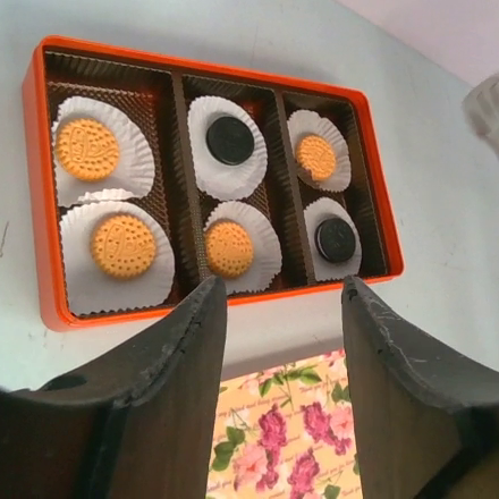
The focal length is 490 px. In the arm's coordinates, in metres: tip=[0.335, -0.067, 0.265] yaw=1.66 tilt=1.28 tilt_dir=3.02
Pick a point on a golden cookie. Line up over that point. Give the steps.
Golden cookie: pixel (86, 146)
Where the gripper would land: (78, 349)
Error right in the image ≈ -0.017 m
Error up in the image ≈ 0.148 m
Image right, in the arm's axes = (cos(yaw), sin(yaw)) = (cos(1.66), sin(1.66)) = (-0.089, 0.996)
Image up, in the arm's axes = (-sin(yaw), cos(yaw)) = (-0.996, -0.089)
Move = error right · image right + error up · image up = -0.017 · (-0.089, 0.996) + 0.148 · (-0.996, -0.089) = (-0.146, -0.030) m
Goal = tip + move = (0.335, -0.067) + (-0.146, -0.030) = (0.189, -0.097) m
Distance to move = √((-0.146)² + (-0.030)²) = 0.149 m
Already lined up (within 0.02 m)? 0.149 ≥ 0.02, so no
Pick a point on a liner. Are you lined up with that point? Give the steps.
Liner: pixel (100, 294)
Where the gripper would land: (78, 349)
Error right in the image ≈ 0.008 m
Error up in the image ≈ 0.038 m
Image right, in the arm's axes = (cos(yaw), sin(yaw)) = (cos(1.66), sin(1.66)) = (-0.089, 0.996)
Image up, in the arm's axes = (-sin(yaw), cos(yaw)) = (-0.996, -0.089)
Move = error right · image right + error up · image up = 0.008 · (-0.089, 0.996) + 0.038 · (-0.996, -0.089) = (-0.039, 0.005) m
Goal = tip + move = (0.335, -0.067) + (-0.039, 0.005) = (0.296, -0.062) m
Distance to move = √((-0.039)² + 0.005²) = 0.039 m
Lined up (within 0.02 m)? 0.039 ≥ 0.02, so no
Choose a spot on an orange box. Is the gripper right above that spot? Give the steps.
Orange box: pixel (157, 82)
Where the gripper would land: (78, 349)
Error right in the image ≈ 0.026 m
Error up in the image ≈ 0.215 m
Image right, in the arm's axes = (cos(yaw), sin(yaw)) = (cos(1.66), sin(1.66)) = (-0.089, 0.996)
Image up, in the arm's axes = (-sin(yaw), cos(yaw)) = (-0.996, -0.089)
Move = error right · image right + error up · image up = 0.026 · (-0.089, 0.996) + 0.215 · (-0.996, -0.089) = (-0.216, 0.007) m
Goal = tip + move = (0.335, -0.067) + (-0.216, 0.007) = (0.119, -0.060) m
Distance to move = √((-0.216)² + 0.007²) = 0.216 m
Lined up (within 0.02 m)? 0.216 ≥ 0.02, so no
